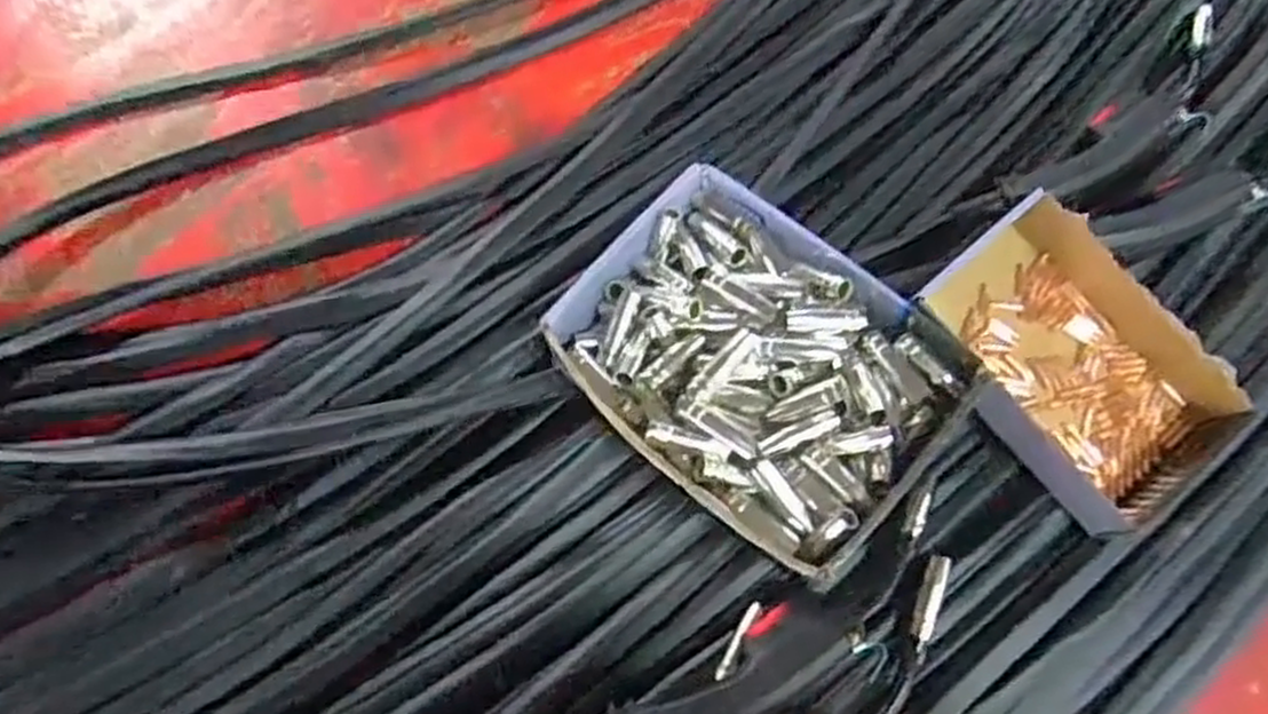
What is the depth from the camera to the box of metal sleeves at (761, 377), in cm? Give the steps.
Opposite edges: (600, 254), (914, 490)
Physical span across the view ≈ 26.2 cm
Apparent span = √((914 − 600)² + (490 − 254)²) = 393 px
Focal length ≈ 880 px
Depth = focal length × physical span ÷ apparent span = 880 × 26.2 ÷ 393 = 58.7 cm
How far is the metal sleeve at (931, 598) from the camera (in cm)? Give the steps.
Opposite edges: (942, 555), (916, 650)
Physical span across the view ≈ 6.2 cm
Apparent span = √((942 − 916)² + (650 − 555)²) = 98 px
Depth = focal length × physical span ÷ apparent span = 880 × 6.2 ÷ 98 = 55.7 cm
